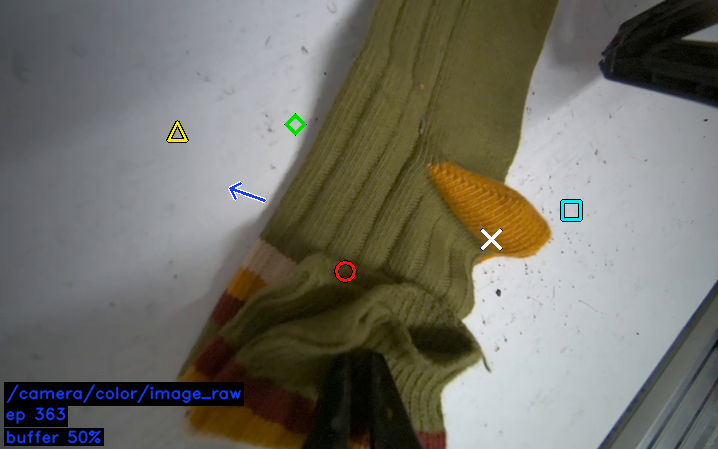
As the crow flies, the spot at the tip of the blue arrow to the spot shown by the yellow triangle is 2.3 centimeters.
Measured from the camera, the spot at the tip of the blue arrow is 8.7 centimeters away.
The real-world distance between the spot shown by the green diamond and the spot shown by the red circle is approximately 5.3 centimeters.
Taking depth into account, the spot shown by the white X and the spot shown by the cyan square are 9.1 centimeters apart.
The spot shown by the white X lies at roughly 9.5 centimeters from the camera.
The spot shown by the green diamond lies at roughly 9.2 centimeters from the camera.
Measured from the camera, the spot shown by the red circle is 8.8 centimeters away.
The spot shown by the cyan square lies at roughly 14.6 centimeters from the camera.
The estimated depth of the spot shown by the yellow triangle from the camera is 8.1 centimeters.
